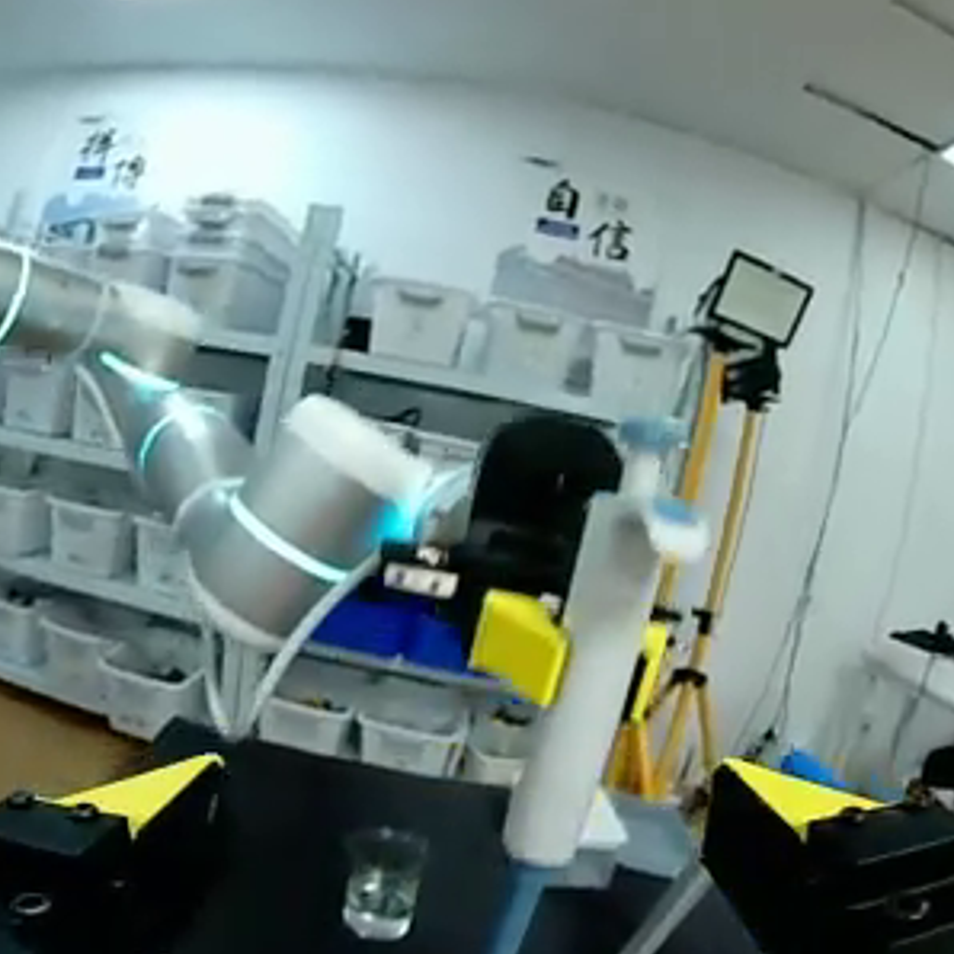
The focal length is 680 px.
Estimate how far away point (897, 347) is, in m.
2.431
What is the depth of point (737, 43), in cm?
161.8
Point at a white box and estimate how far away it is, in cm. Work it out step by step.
Pixel: (420, 318)
Edges: (374, 315), (462, 329)
Size in the image = sqrt((462 - 374)**2 + (329 - 315)**2) = 89 px
True size ~ 25.5 cm
Distance = focal length * true size / size in the image = 680 * 25.5 / 89 = 194.8 cm
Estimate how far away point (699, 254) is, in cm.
236.2
